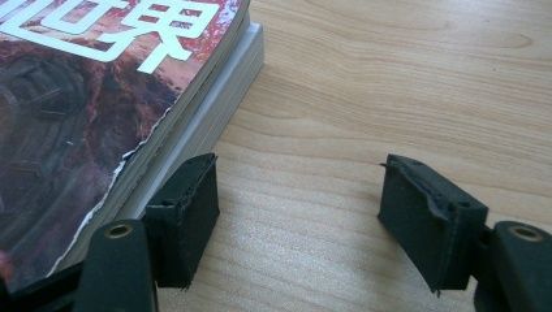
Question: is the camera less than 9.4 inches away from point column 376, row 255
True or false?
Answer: true

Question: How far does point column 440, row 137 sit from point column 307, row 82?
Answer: 2.6 inches

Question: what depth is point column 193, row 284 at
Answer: 3.7 inches

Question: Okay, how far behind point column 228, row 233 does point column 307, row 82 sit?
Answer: 1.4 inches

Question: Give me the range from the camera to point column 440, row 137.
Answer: 4.8 inches

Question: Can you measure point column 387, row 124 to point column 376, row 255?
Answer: 2.3 inches

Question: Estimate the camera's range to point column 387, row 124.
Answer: 5.0 inches

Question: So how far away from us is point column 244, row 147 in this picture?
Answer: 4.8 inches

